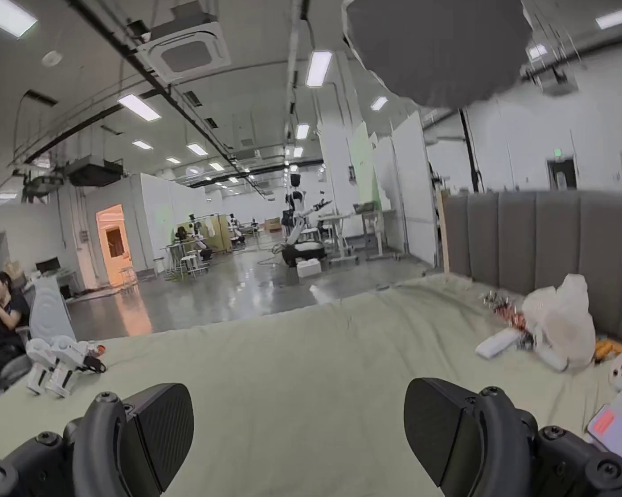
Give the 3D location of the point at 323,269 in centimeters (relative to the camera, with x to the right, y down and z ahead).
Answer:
(18.9, 30.6, 375.0)

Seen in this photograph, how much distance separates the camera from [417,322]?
686 mm

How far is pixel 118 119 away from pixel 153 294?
15.863ft

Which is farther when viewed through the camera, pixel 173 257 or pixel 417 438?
pixel 173 257

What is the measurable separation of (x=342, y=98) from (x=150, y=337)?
21.447 feet

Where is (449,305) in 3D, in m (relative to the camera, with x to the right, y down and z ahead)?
(0.450, 0.178, 0.730)

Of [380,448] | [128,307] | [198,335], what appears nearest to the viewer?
[380,448]

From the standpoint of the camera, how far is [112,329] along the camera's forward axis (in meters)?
2.56

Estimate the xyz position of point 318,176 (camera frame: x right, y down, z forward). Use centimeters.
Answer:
(22.8, -206.5, 709.2)

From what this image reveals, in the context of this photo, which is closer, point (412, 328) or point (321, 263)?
point (412, 328)

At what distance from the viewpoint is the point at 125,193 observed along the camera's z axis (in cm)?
580.6

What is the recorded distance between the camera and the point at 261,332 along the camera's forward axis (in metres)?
0.83

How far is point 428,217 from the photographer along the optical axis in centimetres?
264.4

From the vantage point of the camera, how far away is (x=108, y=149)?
5.24 meters

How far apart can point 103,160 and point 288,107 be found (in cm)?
532.1

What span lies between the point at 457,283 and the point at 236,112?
7736mm

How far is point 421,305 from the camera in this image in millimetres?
785

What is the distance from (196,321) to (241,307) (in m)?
0.53

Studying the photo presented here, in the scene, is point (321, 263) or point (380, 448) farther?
point (321, 263)

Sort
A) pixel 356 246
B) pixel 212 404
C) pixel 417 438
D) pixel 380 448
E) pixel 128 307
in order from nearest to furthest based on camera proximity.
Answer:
pixel 417 438 < pixel 380 448 < pixel 212 404 < pixel 128 307 < pixel 356 246

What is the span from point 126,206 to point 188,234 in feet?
7.17

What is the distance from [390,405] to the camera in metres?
0.40

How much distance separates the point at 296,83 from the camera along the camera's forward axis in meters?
5.83
